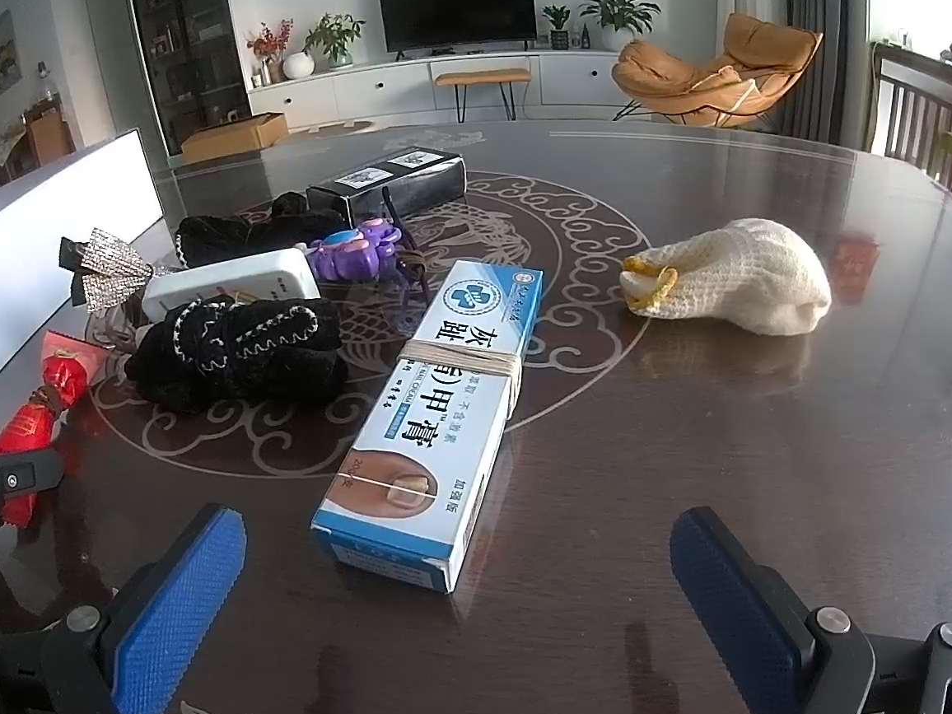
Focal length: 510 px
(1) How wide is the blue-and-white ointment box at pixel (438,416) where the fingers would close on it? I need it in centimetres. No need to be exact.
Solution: The width of the blue-and-white ointment box at pixel (438,416) is 4 centimetres.
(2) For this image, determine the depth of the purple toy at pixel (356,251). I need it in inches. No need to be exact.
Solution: The z-distance from the camera to the purple toy at pixel (356,251) is 11 inches.
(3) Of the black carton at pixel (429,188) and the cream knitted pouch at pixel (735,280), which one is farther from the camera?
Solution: When the cream knitted pouch at pixel (735,280) and the black carton at pixel (429,188) are compared by camera distance, the farther is the black carton.
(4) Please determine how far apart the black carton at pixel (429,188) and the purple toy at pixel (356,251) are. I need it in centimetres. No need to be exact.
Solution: The black carton at pixel (429,188) and the purple toy at pixel (356,251) are 13 centimetres apart.
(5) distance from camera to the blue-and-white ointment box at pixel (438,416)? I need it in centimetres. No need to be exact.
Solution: The distance between the lens and the blue-and-white ointment box at pixel (438,416) is 16 centimetres.
